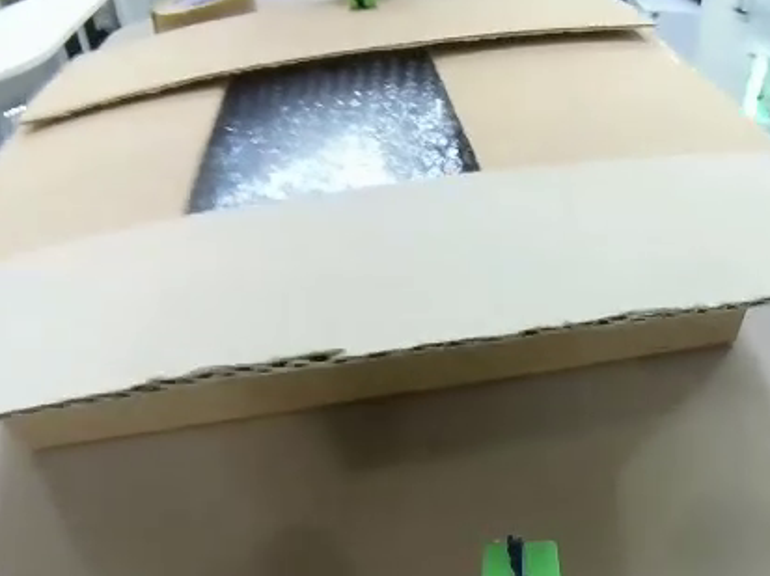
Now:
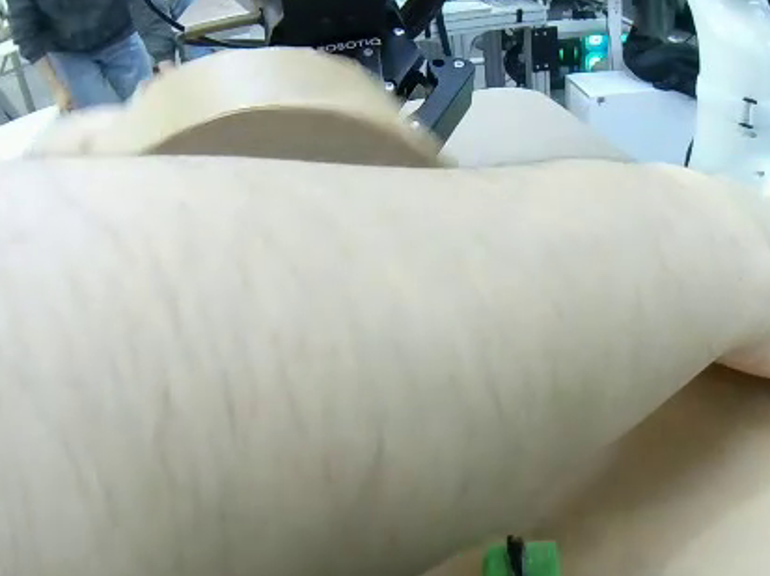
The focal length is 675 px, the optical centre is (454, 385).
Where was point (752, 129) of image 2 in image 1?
[746, 15]
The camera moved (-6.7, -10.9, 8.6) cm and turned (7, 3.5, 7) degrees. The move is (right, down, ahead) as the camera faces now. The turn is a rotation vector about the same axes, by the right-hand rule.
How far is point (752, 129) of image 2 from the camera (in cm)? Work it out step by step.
Same point in image 1: (746, 15)
Lens distortion: too large to triangulate
Estimated depth ≈ 62.7 cm
